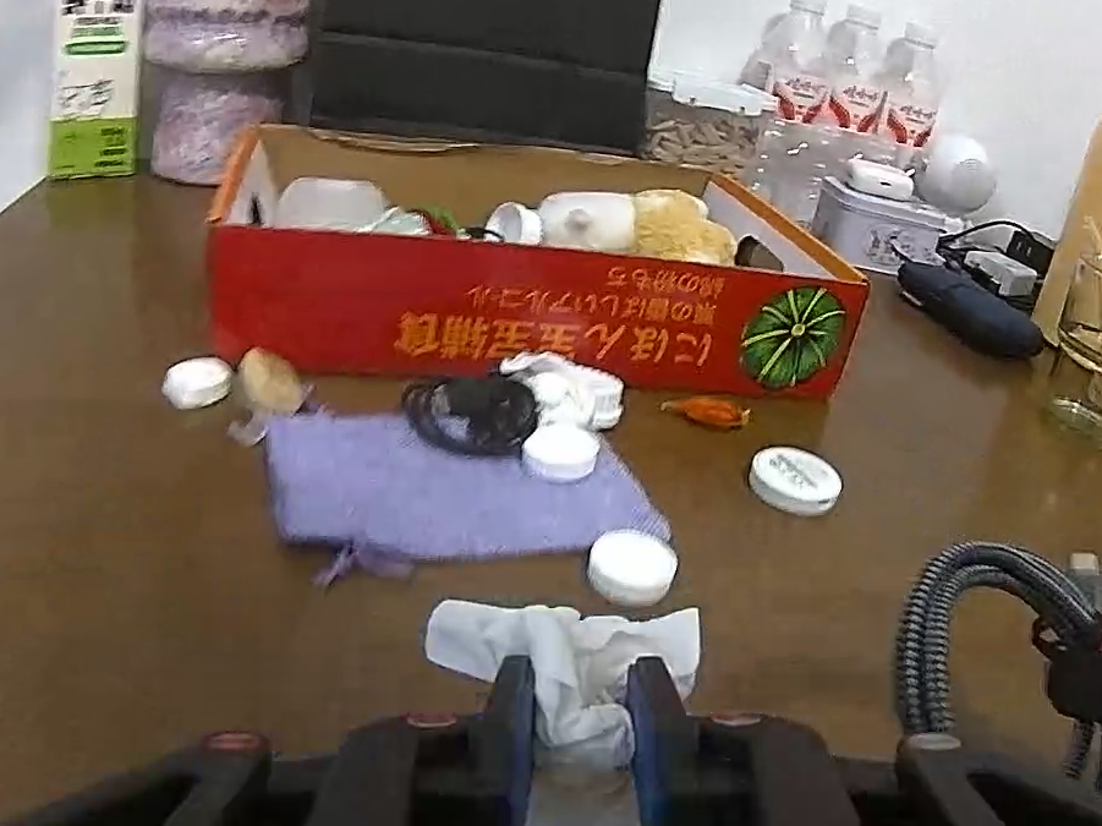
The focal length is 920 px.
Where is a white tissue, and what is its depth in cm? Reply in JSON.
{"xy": [582, 820], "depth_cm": 13.7}
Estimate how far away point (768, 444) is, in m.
0.429
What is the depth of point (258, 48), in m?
0.594
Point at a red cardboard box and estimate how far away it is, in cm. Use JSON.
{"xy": [332, 300], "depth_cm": 38.6}
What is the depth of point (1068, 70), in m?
0.816
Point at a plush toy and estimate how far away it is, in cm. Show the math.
Location: (670, 223)
Edge pixels: (635, 221), (729, 230)
Span in the image = √((729 - 635)² + (230 - 221)²) = 94 px
Actual span ≈ 6.0 cm
Depth = focal length · actual span / span in the image = 920 · 6.0 / 94 = 58.7 cm
